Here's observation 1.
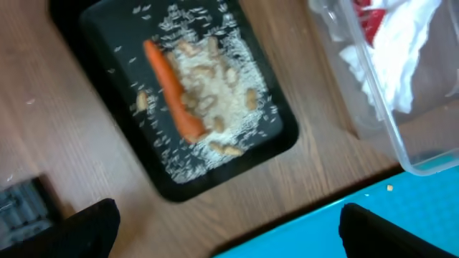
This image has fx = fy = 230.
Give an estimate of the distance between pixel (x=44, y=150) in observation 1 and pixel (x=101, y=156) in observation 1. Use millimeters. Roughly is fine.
Roughly 79 millimeters in a straight line.

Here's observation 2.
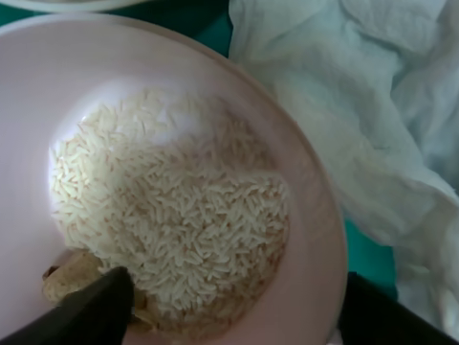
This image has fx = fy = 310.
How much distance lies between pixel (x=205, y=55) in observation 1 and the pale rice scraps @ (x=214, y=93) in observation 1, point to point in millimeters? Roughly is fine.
That's roughly 48 millimeters.

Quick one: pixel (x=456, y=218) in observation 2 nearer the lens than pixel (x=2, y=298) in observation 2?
yes

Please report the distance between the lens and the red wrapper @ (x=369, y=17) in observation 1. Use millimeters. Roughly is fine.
About 239 millimeters.

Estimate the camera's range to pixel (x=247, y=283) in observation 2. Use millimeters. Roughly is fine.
I'd estimate 114 millimeters.

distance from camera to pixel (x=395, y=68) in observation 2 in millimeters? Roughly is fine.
Its depth is about 85 millimeters.

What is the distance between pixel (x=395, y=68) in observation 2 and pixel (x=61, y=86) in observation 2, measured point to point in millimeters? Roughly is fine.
Estimated: 96 millimeters.

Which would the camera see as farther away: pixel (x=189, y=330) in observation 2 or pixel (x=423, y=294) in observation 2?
Pixel (x=189, y=330) in observation 2 is farther.

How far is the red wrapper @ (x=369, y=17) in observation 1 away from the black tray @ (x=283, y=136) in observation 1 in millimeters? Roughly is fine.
roughly 162 millimeters

